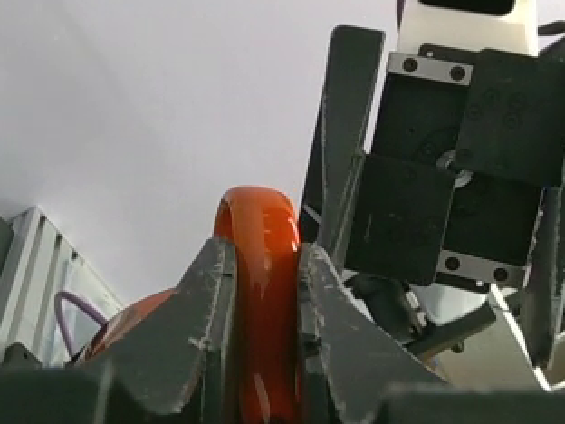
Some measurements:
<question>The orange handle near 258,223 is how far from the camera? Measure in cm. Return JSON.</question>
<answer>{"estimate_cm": 14.0}</answer>
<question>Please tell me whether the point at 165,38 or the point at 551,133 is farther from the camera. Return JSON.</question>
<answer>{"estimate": "point at 165,38"}</answer>
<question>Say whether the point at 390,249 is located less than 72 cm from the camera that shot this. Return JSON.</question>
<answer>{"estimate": true}</answer>
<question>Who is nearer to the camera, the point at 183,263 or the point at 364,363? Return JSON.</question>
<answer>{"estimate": "point at 364,363"}</answer>
